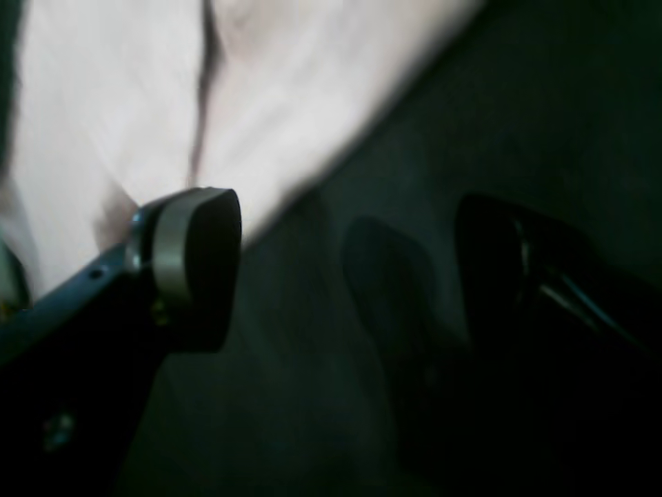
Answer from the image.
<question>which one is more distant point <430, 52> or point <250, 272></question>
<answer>point <250, 272></answer>
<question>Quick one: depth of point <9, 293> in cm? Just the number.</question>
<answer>60.8</answer>
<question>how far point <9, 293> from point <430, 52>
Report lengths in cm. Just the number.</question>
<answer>74.0</answer>
